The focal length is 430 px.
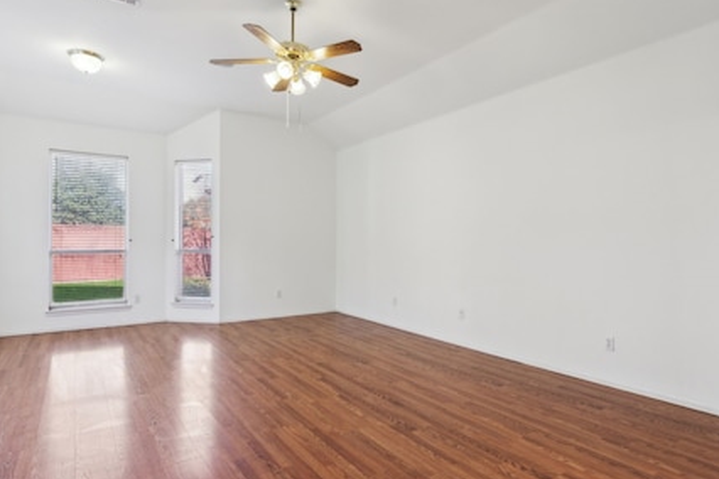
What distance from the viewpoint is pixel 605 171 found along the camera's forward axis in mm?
3814

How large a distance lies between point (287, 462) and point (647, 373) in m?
2.94

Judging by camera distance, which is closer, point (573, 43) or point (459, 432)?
point (459, 432)

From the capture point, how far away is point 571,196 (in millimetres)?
4064

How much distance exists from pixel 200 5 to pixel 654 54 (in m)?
3.62

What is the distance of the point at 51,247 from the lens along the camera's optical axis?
5.85m

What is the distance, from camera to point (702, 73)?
321 centimetres

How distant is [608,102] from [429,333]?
3290 millimetres

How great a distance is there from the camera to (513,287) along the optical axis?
4.56m

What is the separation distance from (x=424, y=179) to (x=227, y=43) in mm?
2864

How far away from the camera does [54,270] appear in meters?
5.87

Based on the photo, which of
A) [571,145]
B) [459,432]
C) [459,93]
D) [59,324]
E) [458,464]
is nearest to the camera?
[458,464]

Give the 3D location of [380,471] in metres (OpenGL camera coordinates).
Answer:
(0.11, -1.25, -2.29)

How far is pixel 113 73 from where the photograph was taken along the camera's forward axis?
16.3ft

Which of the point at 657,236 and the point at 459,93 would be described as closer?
the point at 657,236

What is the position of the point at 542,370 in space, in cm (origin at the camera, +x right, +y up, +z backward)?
(178, -128, -416)

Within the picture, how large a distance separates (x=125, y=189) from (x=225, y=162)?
1.53 metres

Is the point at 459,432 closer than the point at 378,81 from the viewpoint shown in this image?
Yes

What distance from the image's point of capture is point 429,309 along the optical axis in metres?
5.66

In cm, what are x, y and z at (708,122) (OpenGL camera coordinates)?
(255, 85, -318)

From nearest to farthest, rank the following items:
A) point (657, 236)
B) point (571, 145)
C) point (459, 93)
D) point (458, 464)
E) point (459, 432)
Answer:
point (458, 464) < point (459, 432) < point (657, 236) < point (571, 145) < point (459, 93)

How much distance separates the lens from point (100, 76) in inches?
201

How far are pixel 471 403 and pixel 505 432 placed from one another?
52cm
